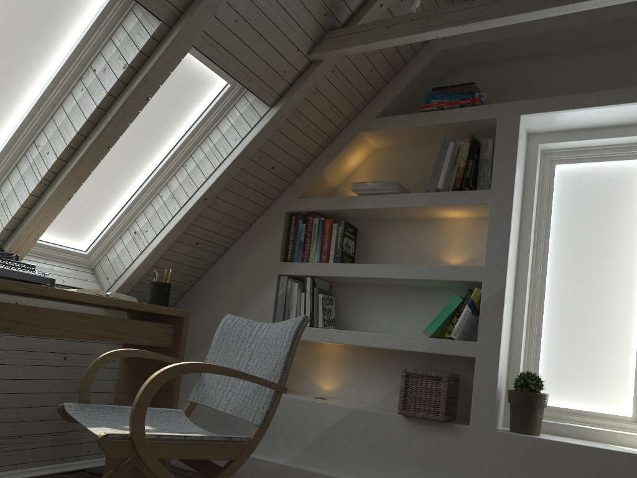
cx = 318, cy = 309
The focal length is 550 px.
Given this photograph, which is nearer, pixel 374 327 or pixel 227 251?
pixel 374 327

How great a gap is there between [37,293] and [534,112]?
205 cm

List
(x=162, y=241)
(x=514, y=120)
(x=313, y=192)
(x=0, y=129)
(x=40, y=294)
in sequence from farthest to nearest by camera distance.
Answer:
(x=313, y=192)
(x=162, y=241)
(x=514, y=120)
(x=0, y=129)
(x=40, y=294)

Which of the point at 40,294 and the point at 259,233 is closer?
the point at 40,294

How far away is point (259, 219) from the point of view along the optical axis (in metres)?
2.91

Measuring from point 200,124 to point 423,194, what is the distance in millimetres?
1054

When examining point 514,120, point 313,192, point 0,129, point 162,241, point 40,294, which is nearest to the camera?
point 40,294

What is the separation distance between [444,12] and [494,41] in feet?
1.91

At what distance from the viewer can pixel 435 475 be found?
90.7 inches

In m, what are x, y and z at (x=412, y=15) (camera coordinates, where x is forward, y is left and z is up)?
(2.01, -0.34, 1.08)

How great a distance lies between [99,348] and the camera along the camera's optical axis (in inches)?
107

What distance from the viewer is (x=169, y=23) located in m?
1.81

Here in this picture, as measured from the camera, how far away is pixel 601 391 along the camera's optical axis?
236cm

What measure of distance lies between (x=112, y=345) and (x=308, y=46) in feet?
5.57

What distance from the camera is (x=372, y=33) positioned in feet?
6.85

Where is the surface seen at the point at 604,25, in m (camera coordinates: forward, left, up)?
(2.23, -1.16, 1.16)

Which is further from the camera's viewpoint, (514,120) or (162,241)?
(162,241)

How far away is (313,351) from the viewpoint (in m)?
2.89

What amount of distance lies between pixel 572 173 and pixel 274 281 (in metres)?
1.51

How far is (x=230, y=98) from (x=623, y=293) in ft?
6.28

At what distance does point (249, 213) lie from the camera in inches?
112

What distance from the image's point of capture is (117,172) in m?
2.50

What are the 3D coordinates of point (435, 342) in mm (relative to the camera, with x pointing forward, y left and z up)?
(2373, -506, -138)
